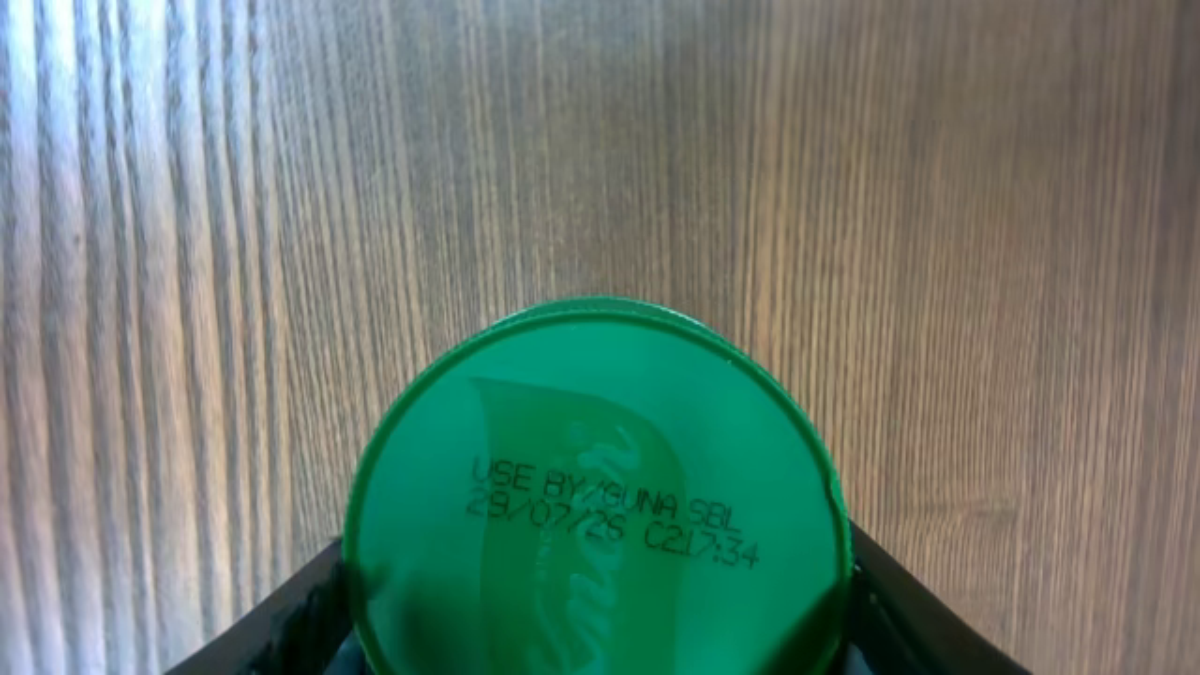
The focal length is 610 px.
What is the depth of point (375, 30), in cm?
14.5
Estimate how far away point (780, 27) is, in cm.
16.4
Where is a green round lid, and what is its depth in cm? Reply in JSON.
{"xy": [597, 525], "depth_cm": 7.6}
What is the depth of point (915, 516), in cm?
19.2
